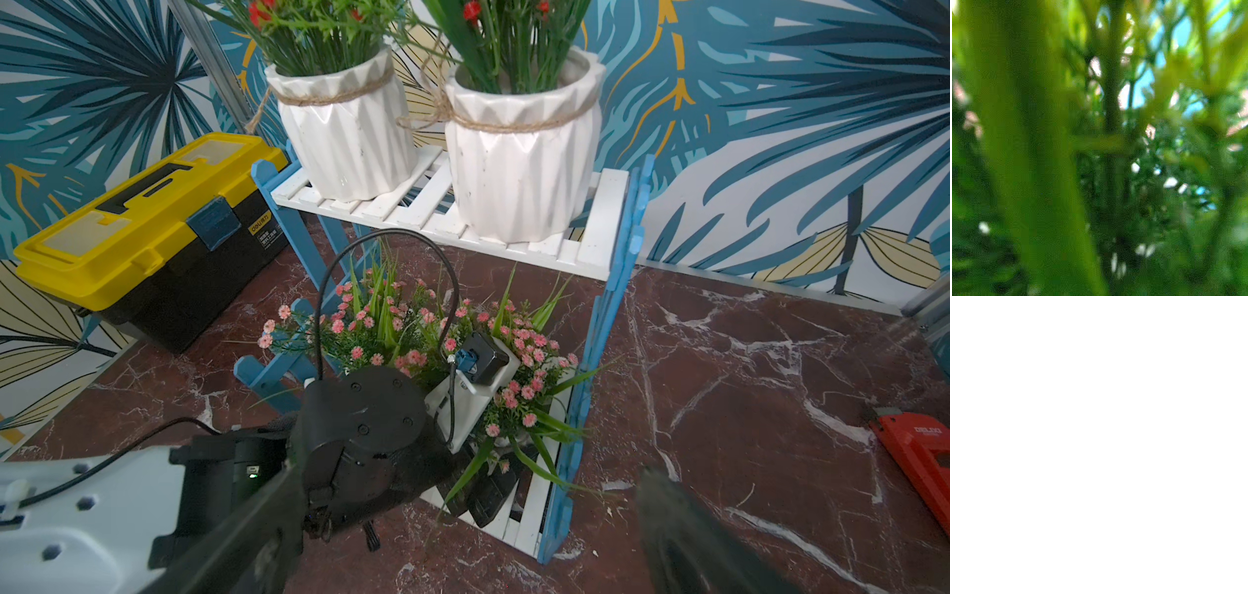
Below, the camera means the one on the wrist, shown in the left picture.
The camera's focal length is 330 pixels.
Would the gripper have to move left or right to meet the pink plant at pixel column 517, row 354? Should be right.
how far left right up down to get on the red plant at pixel column 354, row 139 7.8 cm to the left and 7.5 cm up in the gripper's own frame.
Report fingertip-to-rack at pixel column 615, row 308 range. About 15.8 cm.
